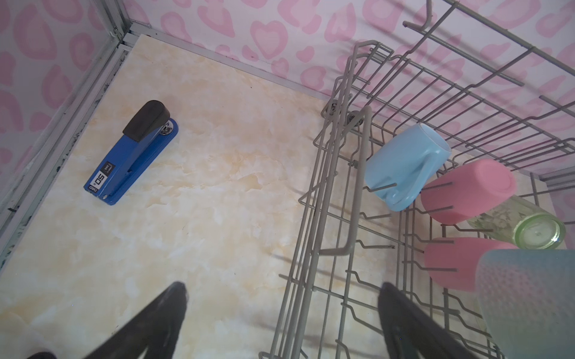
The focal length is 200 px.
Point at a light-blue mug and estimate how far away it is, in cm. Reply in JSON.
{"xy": [404, 164], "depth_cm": 28.6}
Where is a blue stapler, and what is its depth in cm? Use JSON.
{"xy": [130, 152], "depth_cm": 27.3}
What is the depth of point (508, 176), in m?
0.288
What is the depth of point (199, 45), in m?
0.433
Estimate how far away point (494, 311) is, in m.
0.143
